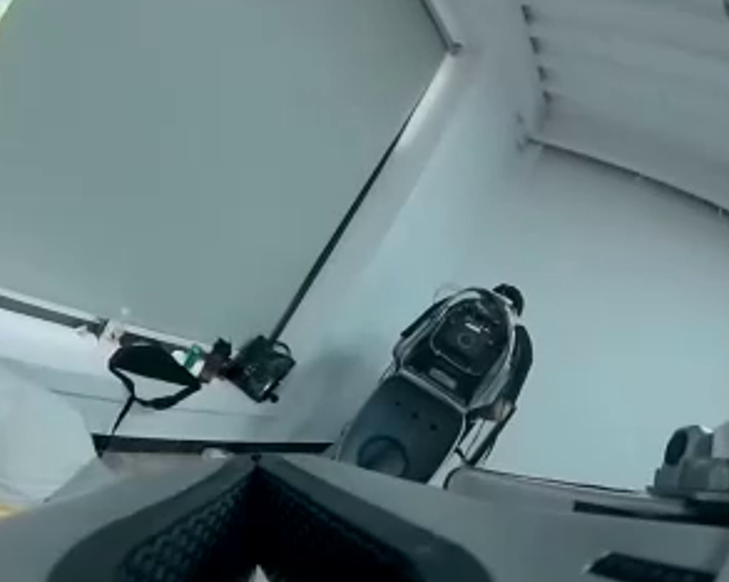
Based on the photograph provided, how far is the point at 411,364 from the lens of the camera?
4.534 feet

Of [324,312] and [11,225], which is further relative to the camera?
[324,312]

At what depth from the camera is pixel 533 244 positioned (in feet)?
8.515

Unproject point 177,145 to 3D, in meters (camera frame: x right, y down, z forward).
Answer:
(-0.621, -0.514, 1.128)

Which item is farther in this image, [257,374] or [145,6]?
[257,374]

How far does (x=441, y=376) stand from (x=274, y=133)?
1.124 metres

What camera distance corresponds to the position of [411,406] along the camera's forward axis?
1.328 m

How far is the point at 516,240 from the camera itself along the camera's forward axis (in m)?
2.648

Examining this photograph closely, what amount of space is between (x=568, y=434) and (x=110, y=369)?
251.0 centimetres

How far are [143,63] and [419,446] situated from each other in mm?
1561

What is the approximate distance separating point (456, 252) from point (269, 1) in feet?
6.204

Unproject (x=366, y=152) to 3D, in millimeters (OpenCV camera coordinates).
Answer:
(32, -697, 1869)

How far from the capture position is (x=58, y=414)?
645mm

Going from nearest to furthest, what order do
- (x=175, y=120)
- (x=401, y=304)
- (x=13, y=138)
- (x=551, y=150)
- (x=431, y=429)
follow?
(x=13, y=138) < (x=175, y=120) < (x=431, y=429) < (x=401, y=304) < (x=551, y=150)

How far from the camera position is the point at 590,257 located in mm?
2424

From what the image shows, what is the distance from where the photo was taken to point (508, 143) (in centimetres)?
253.2

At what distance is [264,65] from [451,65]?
1203 mm

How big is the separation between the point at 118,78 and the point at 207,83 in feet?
1.038

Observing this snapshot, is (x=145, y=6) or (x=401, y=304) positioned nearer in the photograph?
(x=145, y=6)

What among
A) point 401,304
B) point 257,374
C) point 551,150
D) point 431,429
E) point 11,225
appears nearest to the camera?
point 11,225

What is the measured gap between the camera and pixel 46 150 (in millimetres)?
800

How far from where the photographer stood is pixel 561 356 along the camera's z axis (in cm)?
237.3

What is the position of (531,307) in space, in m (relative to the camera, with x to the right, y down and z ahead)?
(1.099, 0.106, 2.519)
